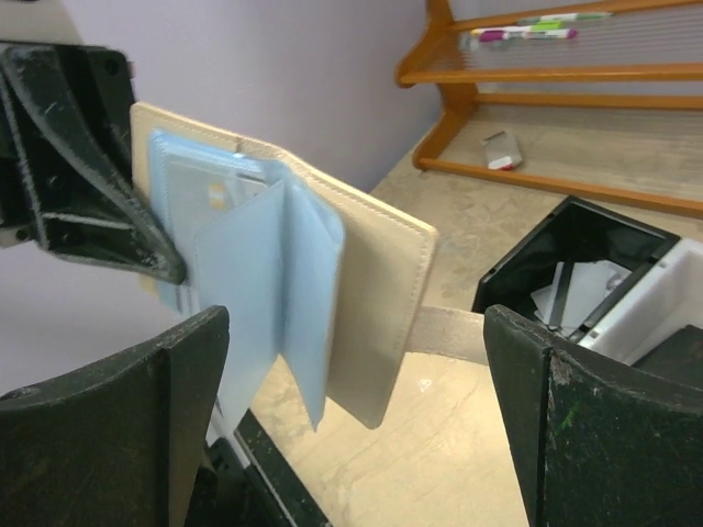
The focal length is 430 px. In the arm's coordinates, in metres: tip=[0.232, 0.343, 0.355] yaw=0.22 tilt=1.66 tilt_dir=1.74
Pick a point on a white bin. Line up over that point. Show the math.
White bin: at (665, 302)
Where the gripper would land: (398, 364)
Gap right in the picture ≈ 0.162 m
Gap up in the picture ≈ 0.160 m
Picture right, in the arm's axes = (cos(yaw), sin(yaw)) = (cos(0.22), sin(0.22)) = (0.976, 0.218)
Picture up, in the arm's axes = (-sin(yaw), cos(yaw)) = (-0.218, 0.976)
Move = gap right × picture right + gap up × picture up = 0.162 × (0.976, 0.218) + 0.160 × (-0.218, 0.976) = (0.123, 0.191) m
New position = tip + move = (0.232, 0.343) + (0.123, 0.191) = (0.355, 0.534) m
Distance to move = √(0.123² + 0.191²) = 0.227 m
Already lined up (within 0.02 m)? 0.227 ≥ 0.02, so no
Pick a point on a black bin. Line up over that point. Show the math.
Black bin: at (579, 231)
Where the gripper would land: (398, 364)
Gap right in the picture ≈ 0.127 m
Gap up in the picture ≈ 0.276 m
Picture right, in the arm's axes = (cos(yaw), sin(yaw)) = (cos(0.22), sin(0.22)) = (0.976, 0.218)
Picture up, in the arm's axes = (-sin(yaw), cos(yaw)) = (-0.218, 0.976)
Move = gap right × picture right + gap up × picture up = 0.127 × (0.976, 0.218) + 0.276 × (-0.218, 0.976) = (0.064, 0.297) m
New position = tip + move = (0.232, 0.343) + (0.064, 0.297) = (0.296, 0.640) m
Distance to move = √(0.064² + 0.297²) = 0.304 m
Already lined up (within 0.02 m)? 0.304 ≥ 0.02, so no
